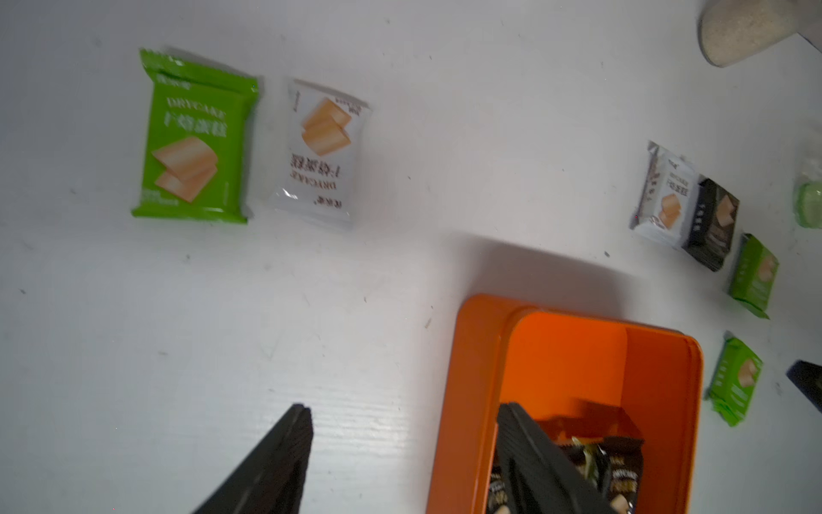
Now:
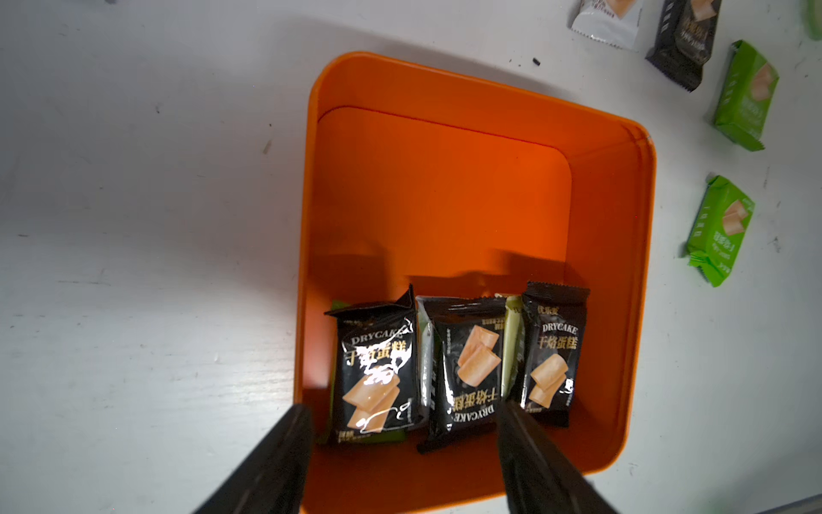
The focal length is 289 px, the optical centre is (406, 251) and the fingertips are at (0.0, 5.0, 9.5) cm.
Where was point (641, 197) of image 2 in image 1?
[690, 384]
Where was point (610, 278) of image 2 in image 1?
[663, 437]
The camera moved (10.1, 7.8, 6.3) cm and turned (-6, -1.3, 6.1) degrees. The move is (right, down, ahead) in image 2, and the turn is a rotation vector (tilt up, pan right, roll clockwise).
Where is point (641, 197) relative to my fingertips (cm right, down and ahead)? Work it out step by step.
Match in image 1: (690, 384)
Lens distortion: small, but non-square pixels can throw off triangulation
Depth ≈ 16.3 cm
Right of the camera ≈ 13.3 cm
Down from the camera ≈ -2.9 cm
From the fingertips = (right, down, depth) - fingertips = (13.3, -2.9, 16.3) - (0.0, 5.0, 9.5) = (13.3, -7.9, 6.8) cm
Between the fingers? no
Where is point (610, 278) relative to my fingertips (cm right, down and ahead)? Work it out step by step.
Match in image 1: (663, 437)
Lens distortion: small, but non-square pixels can throw off triangulation
Depth ≈ 18.0 cm
Right of the camera ≈ 12.7 cm
Down from the camera ≈ 1.5 cm
From the fingertips = (right, down, depth) - fingertips = (12.7, 1.5, 18.0) - (0.0, 5.0, 9.5) = (12.7, -3.5, 8.5) cm
Between the fingers? no
